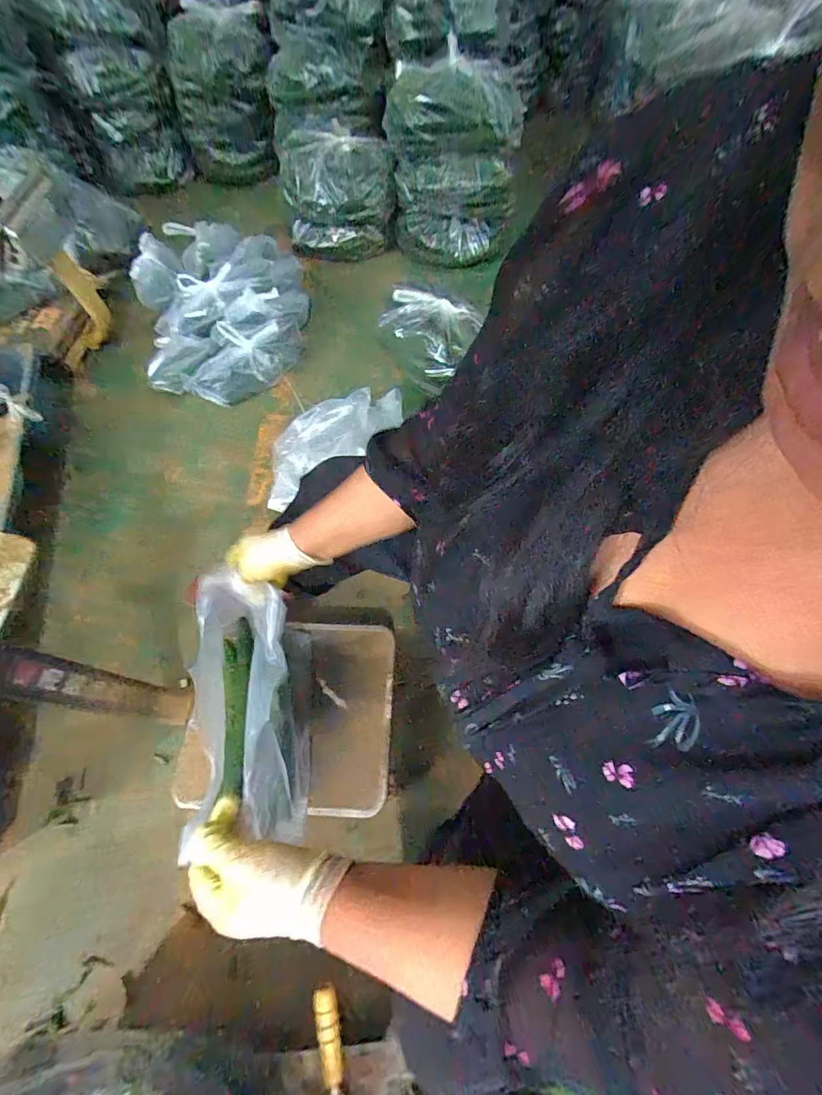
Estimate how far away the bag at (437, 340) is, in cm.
110.3
